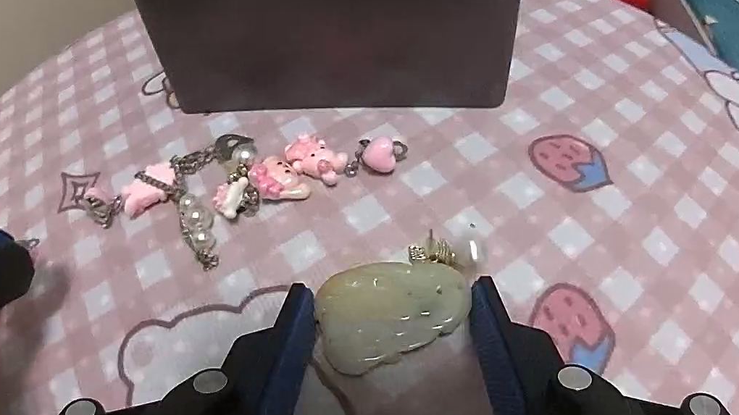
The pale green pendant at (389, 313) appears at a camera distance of 11.9 cm.
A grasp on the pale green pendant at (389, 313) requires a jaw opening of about 2.7 cm.
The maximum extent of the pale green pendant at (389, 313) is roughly 4.3 cm.
